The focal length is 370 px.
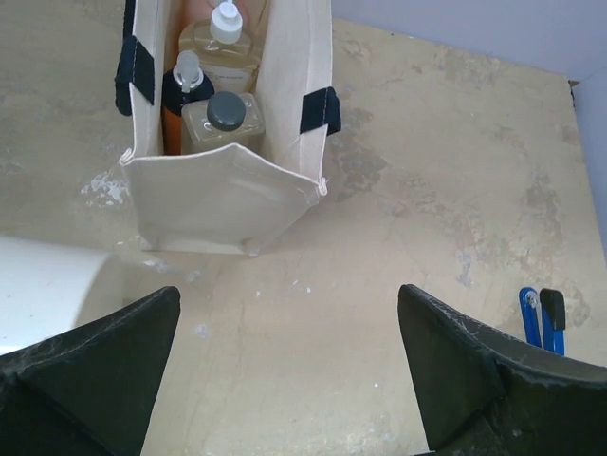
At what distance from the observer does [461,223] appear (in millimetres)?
627

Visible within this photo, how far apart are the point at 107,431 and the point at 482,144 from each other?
0.731m

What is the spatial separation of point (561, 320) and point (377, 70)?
20.08 inches

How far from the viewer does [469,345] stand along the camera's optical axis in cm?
8.6

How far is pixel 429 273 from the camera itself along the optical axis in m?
0.585

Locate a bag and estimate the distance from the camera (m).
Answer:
(213, 204), 0.327 m

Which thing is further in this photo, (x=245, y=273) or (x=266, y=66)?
(x=245, y=273)

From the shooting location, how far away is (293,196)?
0.294 m

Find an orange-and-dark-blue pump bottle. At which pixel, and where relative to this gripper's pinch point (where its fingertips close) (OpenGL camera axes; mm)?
[180,90], offset (-114, 159, -204)

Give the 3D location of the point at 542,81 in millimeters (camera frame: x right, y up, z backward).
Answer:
(505, 322, -784)

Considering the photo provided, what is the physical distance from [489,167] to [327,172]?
1.070ft

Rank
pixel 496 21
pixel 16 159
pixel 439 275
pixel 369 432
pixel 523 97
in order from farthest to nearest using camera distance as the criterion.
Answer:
pixel 523 97, pixel 496 21, pixel 439 275, pixel 369 432, pixel 16 159

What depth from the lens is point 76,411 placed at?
0.266ft

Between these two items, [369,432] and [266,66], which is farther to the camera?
[369,432]

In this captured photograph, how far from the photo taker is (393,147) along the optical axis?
616 mm

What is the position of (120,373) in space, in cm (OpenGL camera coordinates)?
(-5.1, -3.9, -10.0)

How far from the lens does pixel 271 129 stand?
358 millimetres

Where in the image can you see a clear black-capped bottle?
(227, 116)

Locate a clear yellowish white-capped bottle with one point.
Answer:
[224,44]

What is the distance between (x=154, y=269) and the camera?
455 mm

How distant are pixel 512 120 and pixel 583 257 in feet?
0.985
